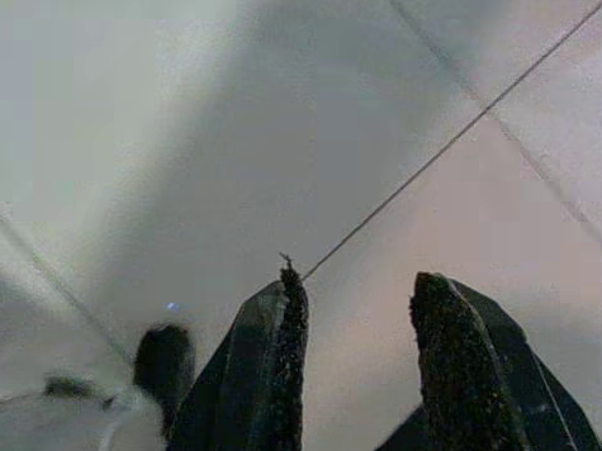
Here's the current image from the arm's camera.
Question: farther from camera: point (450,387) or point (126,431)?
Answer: Point (126,431).

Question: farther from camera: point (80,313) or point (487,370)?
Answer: Point (80,313).

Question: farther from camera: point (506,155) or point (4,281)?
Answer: Point (506,155).

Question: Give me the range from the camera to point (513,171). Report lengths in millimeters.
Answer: 686 mm.

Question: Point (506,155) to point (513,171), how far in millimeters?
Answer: 25 mm.

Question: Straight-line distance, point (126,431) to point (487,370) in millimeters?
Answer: 265 mm.

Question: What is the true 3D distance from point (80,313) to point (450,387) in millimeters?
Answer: 585 mm.

